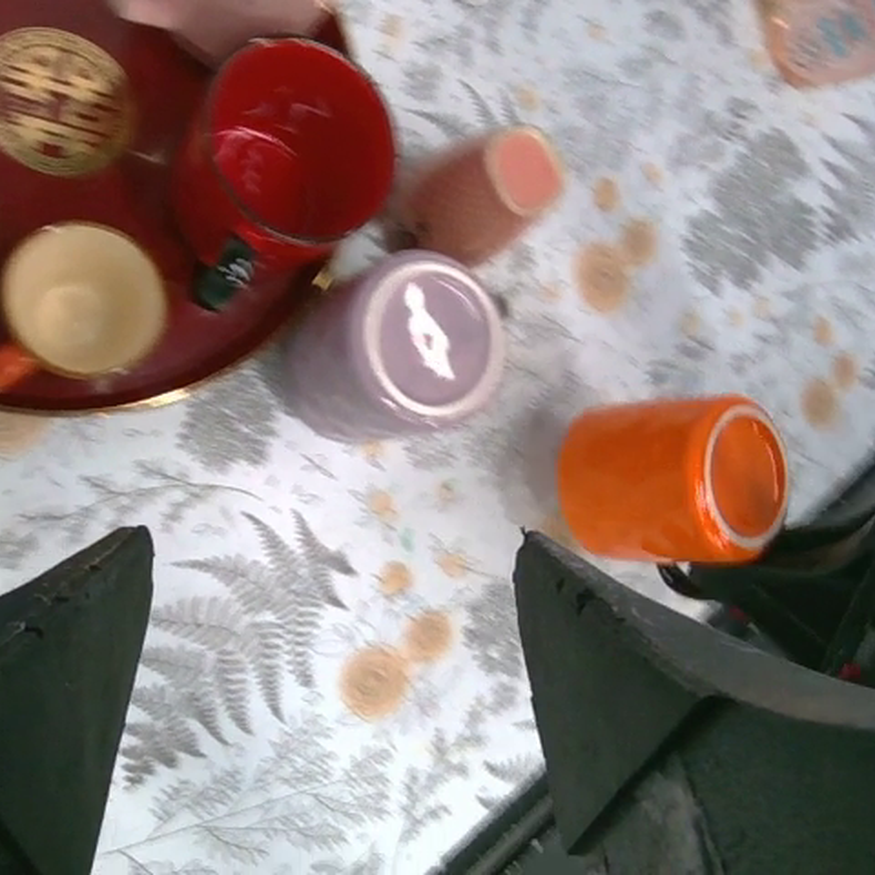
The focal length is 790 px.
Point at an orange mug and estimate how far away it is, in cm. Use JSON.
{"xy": [671, 465], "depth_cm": 37.1}
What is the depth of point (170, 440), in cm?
39.1
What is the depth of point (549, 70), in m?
0.493
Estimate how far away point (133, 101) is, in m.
0.386
